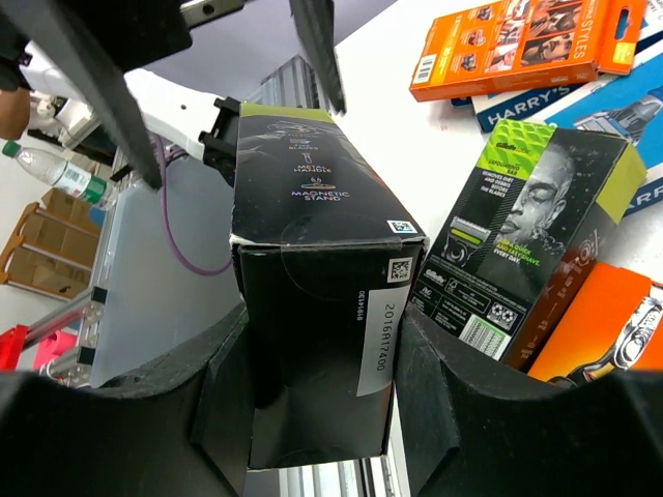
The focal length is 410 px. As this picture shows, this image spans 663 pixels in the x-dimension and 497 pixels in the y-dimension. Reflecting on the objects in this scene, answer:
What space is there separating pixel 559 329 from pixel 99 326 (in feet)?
2.45

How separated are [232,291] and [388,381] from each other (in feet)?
1.49

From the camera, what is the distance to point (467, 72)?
1.296 feet

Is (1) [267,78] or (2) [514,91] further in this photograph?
(1) [267,78]

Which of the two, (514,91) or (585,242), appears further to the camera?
(514,91)

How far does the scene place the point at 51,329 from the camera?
80.8 centimetres

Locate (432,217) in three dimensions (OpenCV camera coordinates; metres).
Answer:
(0.107, -0.030, 0.424)

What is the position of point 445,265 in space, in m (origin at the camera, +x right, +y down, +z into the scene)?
(0.092, 0.015, 0.321)

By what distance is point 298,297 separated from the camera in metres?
0.11

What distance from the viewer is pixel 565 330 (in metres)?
0.29

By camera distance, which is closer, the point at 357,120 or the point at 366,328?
the point at 366,328

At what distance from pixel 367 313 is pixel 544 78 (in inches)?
13.56

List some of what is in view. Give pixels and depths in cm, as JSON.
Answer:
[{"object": "box", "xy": [311, 175], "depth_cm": 14.2}]

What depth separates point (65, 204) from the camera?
6.547ft

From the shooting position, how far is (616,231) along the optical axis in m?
0.32

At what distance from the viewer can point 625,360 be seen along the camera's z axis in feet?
0.86

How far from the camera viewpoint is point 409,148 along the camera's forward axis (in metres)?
0.48

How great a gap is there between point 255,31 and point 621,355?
2.186 feet
